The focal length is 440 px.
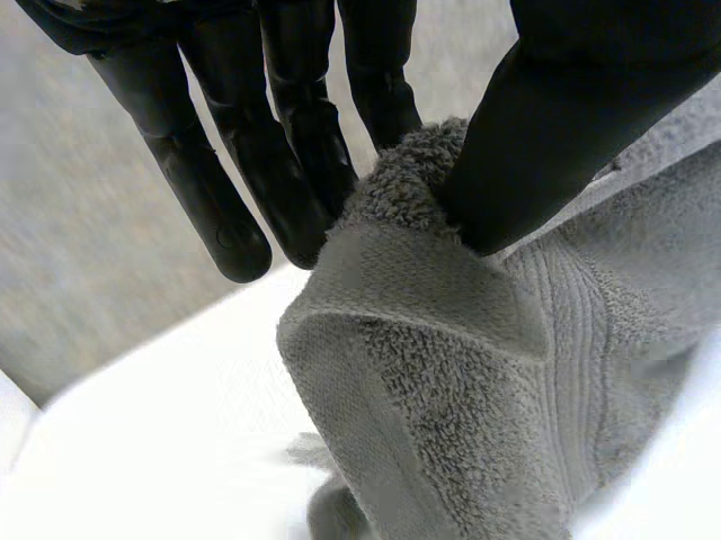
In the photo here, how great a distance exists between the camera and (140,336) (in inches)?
27.44

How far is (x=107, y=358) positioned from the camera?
2.309 ft
